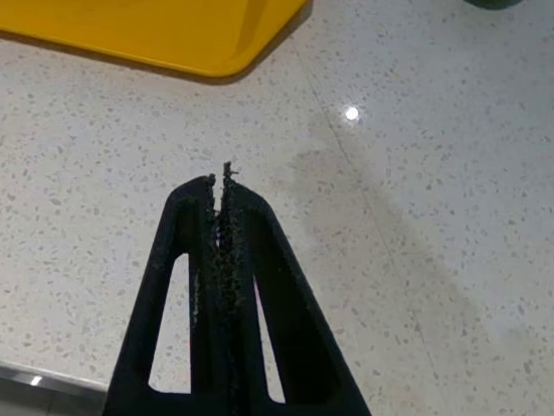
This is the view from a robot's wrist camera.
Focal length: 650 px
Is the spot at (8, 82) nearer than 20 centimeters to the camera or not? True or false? false
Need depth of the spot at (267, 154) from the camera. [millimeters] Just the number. 380
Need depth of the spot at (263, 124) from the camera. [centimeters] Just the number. 38.8
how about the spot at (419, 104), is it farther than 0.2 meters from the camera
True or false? true
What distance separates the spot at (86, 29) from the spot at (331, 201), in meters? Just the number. 0.182
